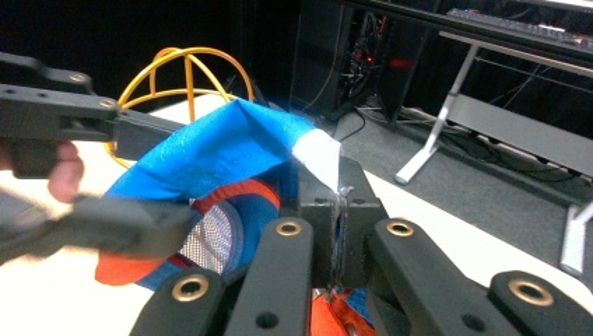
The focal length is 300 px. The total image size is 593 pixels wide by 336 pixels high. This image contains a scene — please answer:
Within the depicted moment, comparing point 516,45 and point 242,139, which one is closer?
point 242,139

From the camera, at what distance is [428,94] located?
196.8 centimetres

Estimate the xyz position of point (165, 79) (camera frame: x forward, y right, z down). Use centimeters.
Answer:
(138.3, -59.2, -41.0)

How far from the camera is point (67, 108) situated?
12.7 cm

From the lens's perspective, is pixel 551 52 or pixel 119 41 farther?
pixel 119 41

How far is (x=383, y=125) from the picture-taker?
2.01 m

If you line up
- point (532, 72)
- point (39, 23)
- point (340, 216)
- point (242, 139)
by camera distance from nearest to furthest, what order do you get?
point (340, 216)
point (242, 139)
point (39, 23)
point (532, 72)

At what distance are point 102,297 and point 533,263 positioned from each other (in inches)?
22.98

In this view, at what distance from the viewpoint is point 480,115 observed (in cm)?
152.5

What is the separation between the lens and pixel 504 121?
1.47 meters

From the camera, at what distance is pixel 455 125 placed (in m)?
2.02

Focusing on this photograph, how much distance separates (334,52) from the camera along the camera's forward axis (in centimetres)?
147.4

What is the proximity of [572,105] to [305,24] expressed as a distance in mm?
1377

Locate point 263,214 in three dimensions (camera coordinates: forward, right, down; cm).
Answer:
(15.9, -1.6, 2.4)

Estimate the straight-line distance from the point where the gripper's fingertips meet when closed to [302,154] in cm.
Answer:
1.9

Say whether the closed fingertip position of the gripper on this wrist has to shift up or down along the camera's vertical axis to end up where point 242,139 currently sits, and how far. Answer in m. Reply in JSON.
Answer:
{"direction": "up", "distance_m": 0.019}

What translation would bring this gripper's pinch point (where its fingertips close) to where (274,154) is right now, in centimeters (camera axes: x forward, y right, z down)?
(0.4, -1.7, -1.4)

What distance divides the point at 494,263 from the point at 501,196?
1.35 m

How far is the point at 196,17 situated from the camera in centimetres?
135.2

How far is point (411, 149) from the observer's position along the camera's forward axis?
182.3cm

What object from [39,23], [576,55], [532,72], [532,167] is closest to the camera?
[576,55]

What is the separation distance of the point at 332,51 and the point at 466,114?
768 mm

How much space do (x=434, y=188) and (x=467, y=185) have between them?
21.2 centimetres

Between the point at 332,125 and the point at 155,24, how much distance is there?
110.6 cm

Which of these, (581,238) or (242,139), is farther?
(581,238)

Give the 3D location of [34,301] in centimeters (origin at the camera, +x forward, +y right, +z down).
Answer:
(32.6, -28.2, 14.3)

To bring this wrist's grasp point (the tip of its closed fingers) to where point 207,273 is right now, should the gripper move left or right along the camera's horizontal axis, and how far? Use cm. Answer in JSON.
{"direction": "left", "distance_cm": 2.7}
